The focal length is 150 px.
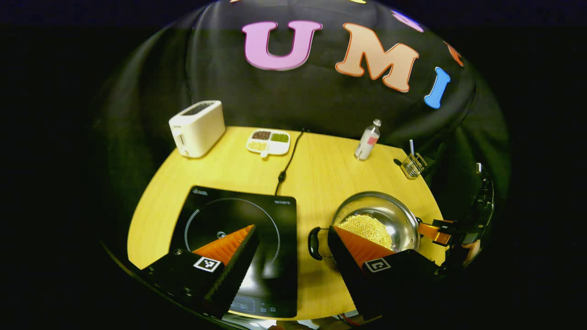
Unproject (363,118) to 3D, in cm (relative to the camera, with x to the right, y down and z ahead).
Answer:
(33.5, -26.1, 60.0)

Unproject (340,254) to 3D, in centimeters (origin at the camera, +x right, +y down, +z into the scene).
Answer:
(4.4, 9.0, 10.7)

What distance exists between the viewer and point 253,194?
324 mm

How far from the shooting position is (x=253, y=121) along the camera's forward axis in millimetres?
637

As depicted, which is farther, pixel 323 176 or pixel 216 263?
pixel 323 176

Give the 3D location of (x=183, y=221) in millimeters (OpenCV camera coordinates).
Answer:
(-229, 127, 225)

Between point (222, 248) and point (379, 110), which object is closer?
point (222, 248)

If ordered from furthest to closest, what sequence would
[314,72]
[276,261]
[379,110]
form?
[379,110] > [314,72] > [276,261]

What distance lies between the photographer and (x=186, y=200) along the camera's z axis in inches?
10.43

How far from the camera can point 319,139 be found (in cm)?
66.7

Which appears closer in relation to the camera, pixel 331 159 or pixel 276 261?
pixel 276 261

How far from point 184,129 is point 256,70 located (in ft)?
1.20

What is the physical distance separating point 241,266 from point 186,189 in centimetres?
36.2

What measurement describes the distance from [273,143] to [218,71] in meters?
0.45

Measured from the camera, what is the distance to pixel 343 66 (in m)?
0.39

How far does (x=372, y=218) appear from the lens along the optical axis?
32.0 cm

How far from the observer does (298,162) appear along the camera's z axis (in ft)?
1.68

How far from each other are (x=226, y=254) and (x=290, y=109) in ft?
2.04

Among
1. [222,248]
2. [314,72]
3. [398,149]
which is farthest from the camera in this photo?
[398,149]

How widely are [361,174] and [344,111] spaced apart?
1.058ft

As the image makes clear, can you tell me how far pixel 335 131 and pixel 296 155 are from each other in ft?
0.91

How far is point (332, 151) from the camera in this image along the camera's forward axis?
1.965 feet

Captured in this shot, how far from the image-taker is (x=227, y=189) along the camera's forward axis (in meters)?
0.37
